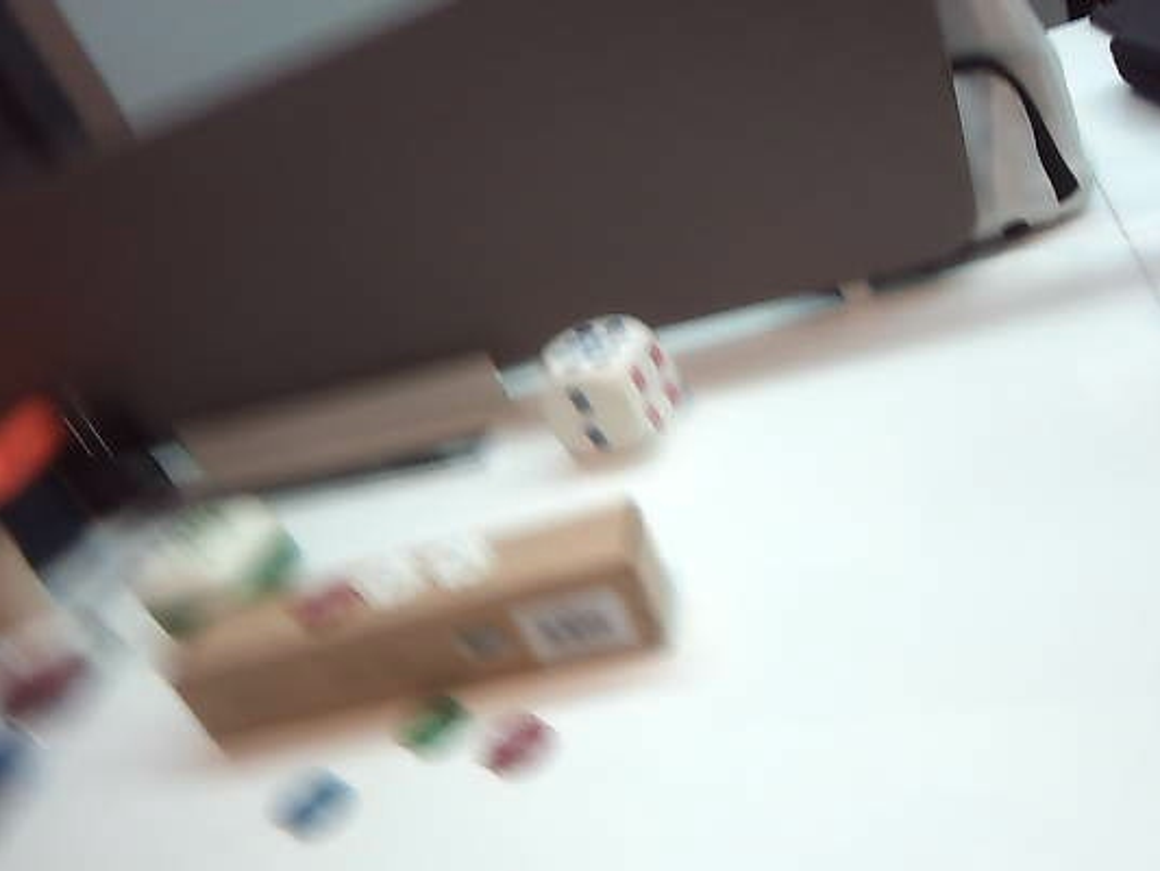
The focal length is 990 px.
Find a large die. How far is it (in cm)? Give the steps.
Location: (612, 397)
Edges: (543, 400), (676, 367)
Span in the image = √((676 − 543)² + (400 − 367)²) = 137 px
Real span ≈ 10.7 cm
Distance from the camera = focal length × real span ÷ span in the image = 990 × 10.7 ÷ 137 = 77.3 cm
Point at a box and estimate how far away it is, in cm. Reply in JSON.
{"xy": [442, 619], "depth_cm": 54.4}
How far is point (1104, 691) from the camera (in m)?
0.421
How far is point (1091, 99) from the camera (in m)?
1.010
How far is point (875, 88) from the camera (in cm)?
72.2
